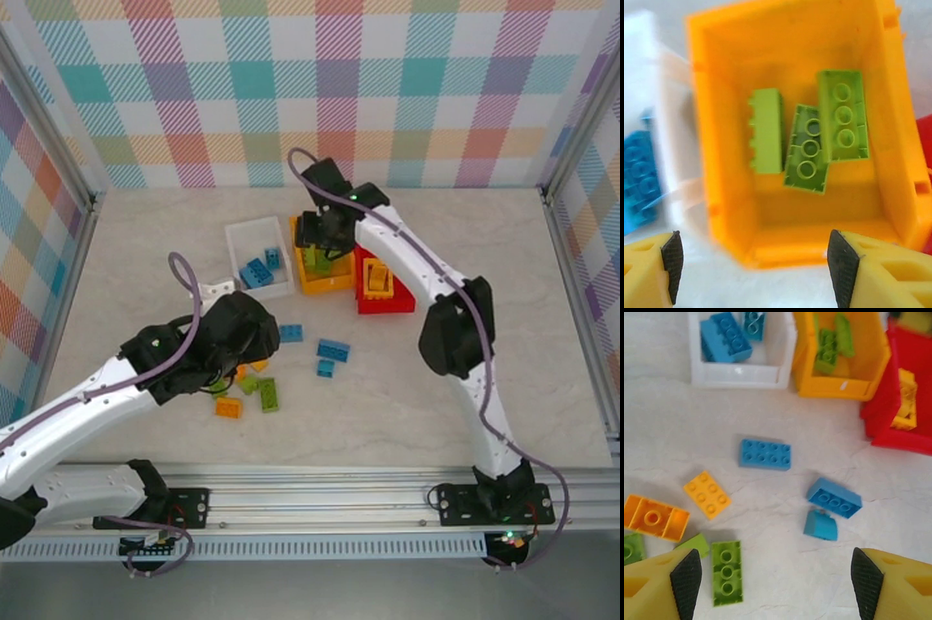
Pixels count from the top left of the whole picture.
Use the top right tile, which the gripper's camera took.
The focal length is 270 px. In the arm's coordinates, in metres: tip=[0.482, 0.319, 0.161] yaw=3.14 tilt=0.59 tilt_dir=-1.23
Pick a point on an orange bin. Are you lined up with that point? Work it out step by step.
Orange bin: pixel (713, 151)
Spot straight below the gripper: (789, 202)
Gap right in the picture ≈ -0.039 m
Gap up in the picture ≈ 0.039 m
Picture right, in the arm's axes = (cos(yaw), sin(yaw)) = (cos(3.14), sin(3.14)) = (-1.000, 0.002)
Picture up, in the arm's axes = (-sin(yaw), cos(yaw)) = (-0.002, -1.000)
Move = gap right × picture right + gap up × picture up = -0.039 × (-1.000, 0.002) + 0.039 × (-0.002, -1.000) = (0.039, -0.039) m
New position = tip + move = (0.482, 0.319) + (0.039, -0.039) = (0.521, 0.280) m
Distance to move = √(0.039² + (-0.039)²) = 0.055 m
Lined up (within 0.02 m)? 0.055 ≥ 0.02, so no
